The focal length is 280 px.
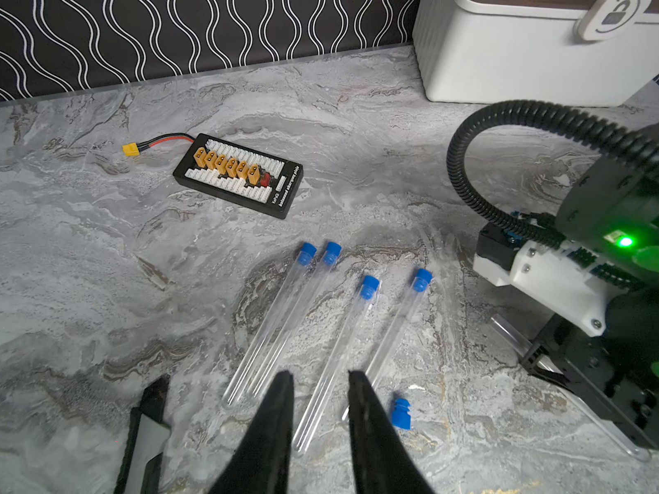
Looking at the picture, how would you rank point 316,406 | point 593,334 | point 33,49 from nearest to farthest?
point 593,334 → point 316,406 → point 33,49

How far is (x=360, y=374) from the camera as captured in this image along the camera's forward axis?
0.305ft

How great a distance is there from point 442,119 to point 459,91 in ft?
0.134

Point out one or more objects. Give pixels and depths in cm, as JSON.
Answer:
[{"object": "blue stopper", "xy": [307, 252], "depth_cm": 29.5}, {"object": "white box", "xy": [531, 55], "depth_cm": 34.8}]

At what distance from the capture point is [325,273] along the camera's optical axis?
0.978ft

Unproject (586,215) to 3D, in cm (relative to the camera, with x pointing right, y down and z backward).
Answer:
(13.8, -1.6, -15.2)

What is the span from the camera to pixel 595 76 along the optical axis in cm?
37.9

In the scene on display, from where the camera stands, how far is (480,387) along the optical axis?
10.53 inches

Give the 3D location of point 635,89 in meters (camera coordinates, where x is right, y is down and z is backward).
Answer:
(0.444, -0.215, -0.402)

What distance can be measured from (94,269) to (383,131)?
38.6 centimetres

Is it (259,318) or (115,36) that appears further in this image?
(115,36)

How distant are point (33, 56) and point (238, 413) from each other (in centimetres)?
52.4

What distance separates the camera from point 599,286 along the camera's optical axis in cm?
19.7

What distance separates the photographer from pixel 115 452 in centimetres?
23.0

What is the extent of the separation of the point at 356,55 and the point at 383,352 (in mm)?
447

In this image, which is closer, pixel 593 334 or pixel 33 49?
pixel 593 334

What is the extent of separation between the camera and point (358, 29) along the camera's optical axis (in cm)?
47.0

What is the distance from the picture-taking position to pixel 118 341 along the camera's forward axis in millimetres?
262
